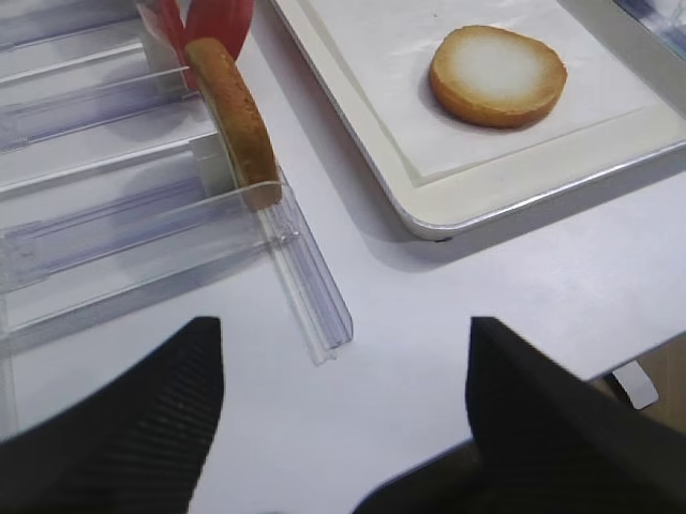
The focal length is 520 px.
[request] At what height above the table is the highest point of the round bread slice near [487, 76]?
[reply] 2.1cm
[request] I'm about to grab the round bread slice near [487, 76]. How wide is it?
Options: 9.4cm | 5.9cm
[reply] 9.4cm
